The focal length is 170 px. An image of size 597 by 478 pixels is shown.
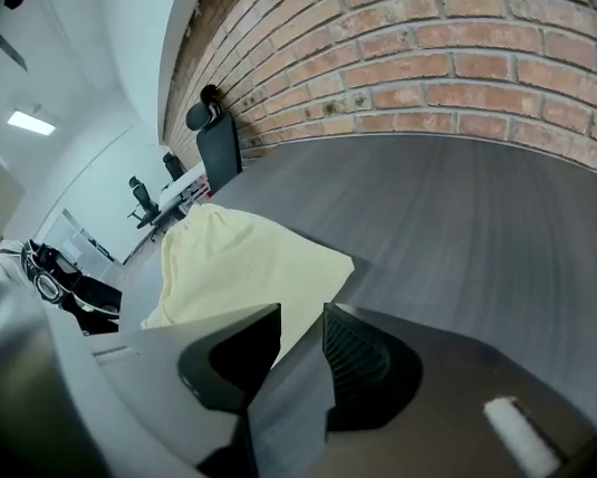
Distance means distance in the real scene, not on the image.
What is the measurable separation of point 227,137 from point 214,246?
56.0cm

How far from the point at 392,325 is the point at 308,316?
0.10 metres

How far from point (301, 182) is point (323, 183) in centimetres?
5.5

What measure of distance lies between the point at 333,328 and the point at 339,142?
45.2 cm

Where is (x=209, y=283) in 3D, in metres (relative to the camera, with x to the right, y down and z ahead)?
(-0.140, 0.071, 0.247)

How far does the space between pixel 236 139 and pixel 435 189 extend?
69.8 cm

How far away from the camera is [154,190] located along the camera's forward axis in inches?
112.66

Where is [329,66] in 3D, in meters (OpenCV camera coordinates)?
(0.073, -0.415, 0.282)

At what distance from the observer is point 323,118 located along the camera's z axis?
42.1cm

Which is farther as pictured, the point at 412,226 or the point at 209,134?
the point at 209,134

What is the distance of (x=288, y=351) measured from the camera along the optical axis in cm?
14.5

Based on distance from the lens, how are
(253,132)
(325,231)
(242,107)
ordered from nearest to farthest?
(325,231) < (242,107) < (253,132)

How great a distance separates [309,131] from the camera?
0.49 metres

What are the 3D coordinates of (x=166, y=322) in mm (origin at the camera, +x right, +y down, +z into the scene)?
(-222, 145, 233)

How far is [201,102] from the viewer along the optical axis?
507mm

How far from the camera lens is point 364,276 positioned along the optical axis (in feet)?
0.54

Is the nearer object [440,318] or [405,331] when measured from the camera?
[405,331]

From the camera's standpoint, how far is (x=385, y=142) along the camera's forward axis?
1.032ft

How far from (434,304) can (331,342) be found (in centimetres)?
9.5

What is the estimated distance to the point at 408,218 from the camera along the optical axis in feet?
0.59

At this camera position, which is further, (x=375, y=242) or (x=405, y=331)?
(x=375, y=242)

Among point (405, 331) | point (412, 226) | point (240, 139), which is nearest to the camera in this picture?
point (405, 331)

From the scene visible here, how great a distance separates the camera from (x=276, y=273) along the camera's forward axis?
210mm
